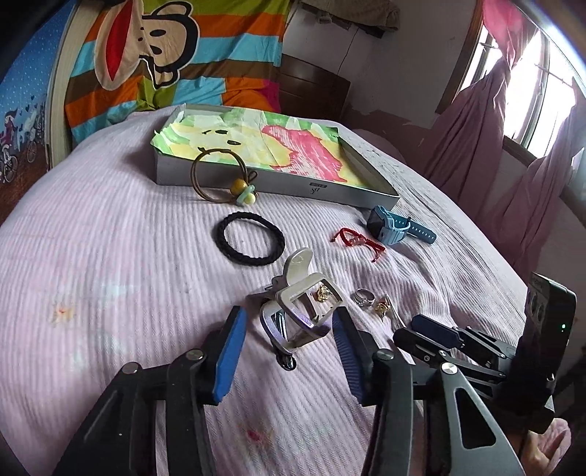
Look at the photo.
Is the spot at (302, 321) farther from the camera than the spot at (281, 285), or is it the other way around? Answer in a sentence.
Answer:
Between the spot at (302, 321) and the spot at (281, 285), the more distant from the lens is the spot at (281, 285).
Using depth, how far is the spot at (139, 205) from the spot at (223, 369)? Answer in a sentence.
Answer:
The segment joining the spot at (139, 205) and the spot at (223, 369) has a length of 15.5 cm.
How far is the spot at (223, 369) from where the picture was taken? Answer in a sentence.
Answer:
The camera sees the spot at (223, 369) at a depth of 7.4 cm.
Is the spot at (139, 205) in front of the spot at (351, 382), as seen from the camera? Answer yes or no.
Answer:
No
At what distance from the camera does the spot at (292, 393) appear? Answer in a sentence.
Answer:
The distance between the lens and the spot at (292, 393) is 10.5 cm.
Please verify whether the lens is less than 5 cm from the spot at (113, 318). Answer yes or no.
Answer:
No
